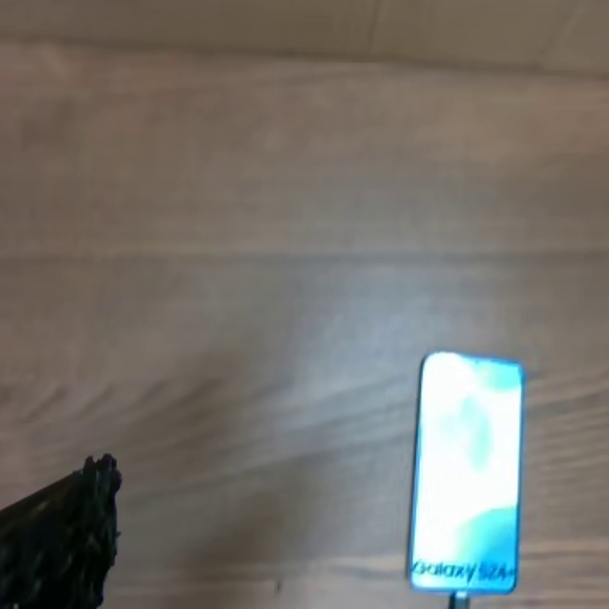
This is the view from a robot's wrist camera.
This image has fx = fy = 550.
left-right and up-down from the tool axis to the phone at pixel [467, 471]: 2.3 inches right; 8.0 inches down
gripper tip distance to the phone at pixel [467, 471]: 12.1 inches
